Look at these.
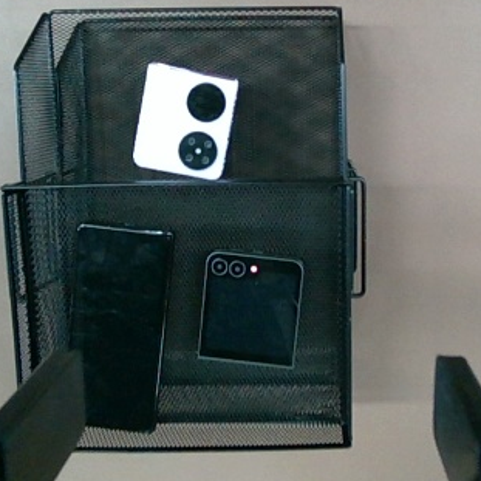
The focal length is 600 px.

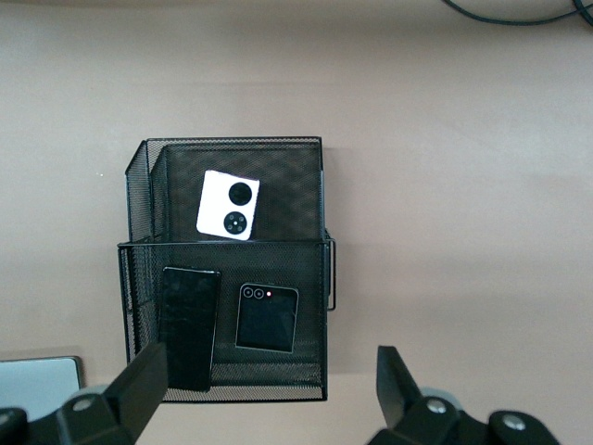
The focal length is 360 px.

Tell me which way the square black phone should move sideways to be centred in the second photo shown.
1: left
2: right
2
